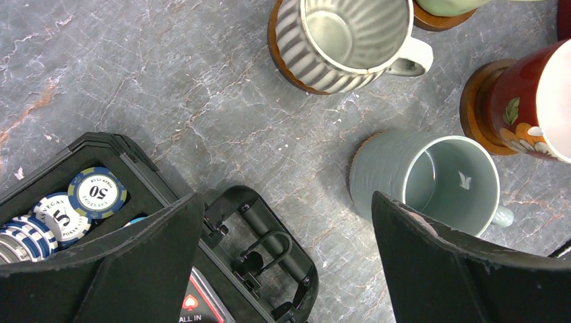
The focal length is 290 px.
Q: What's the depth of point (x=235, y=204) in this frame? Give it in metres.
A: 0.255
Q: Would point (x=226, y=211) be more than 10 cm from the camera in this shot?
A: yep
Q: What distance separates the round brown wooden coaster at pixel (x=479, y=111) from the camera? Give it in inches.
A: 12.5
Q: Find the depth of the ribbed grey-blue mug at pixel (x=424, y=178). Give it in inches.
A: 12.3
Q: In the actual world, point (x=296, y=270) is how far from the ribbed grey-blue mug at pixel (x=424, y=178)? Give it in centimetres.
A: 16.6
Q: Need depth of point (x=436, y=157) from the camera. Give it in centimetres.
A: 29.6
